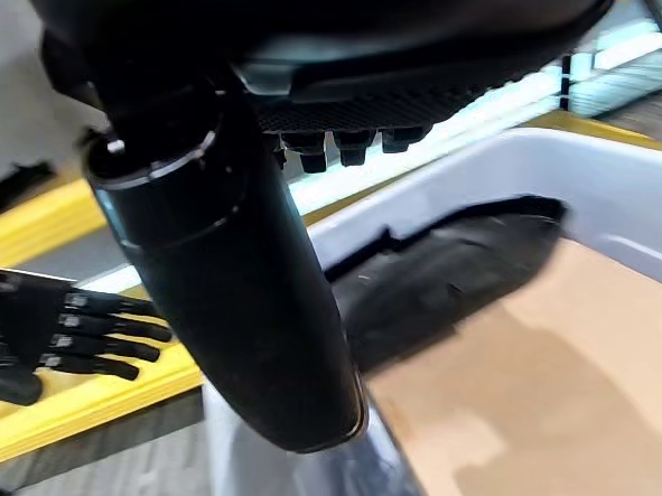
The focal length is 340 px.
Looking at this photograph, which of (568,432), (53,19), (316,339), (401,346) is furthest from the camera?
(401,346)

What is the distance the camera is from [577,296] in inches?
11.01

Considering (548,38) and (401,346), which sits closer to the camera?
(548,38)

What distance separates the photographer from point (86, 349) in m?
0.286

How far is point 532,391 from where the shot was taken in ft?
0.784

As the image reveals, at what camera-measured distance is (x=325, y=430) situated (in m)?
0.077

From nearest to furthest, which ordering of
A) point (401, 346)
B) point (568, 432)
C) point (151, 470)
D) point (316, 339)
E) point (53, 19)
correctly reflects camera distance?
point (53, 19) < point (316, 339) < point (568, 432) < point (401, 346) < point (151, 470)

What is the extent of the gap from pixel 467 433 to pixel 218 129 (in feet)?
0.850

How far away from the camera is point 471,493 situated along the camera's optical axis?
207 mm

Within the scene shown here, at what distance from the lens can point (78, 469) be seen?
79.4 cm

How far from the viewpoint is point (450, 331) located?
0.294 metres

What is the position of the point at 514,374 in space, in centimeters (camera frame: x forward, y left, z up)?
(25.2, -13.5, -9.4)

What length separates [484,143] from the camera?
14.15 inches

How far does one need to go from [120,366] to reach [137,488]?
633mm

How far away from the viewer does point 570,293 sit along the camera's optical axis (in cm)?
28.3

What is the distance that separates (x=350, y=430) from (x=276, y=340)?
0.116 feet

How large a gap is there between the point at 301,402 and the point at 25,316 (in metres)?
0.308

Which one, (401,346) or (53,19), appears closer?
(53,19)

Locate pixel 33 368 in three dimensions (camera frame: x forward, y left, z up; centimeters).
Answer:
(27.2, 24.8, -10.1)

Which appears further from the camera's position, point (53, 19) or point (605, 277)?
point (605, 277)

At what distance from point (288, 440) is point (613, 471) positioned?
0.717 feet

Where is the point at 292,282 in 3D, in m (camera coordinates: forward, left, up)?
(0.060, 0.007, -0.006)

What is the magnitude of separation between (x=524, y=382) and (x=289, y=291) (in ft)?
0.829
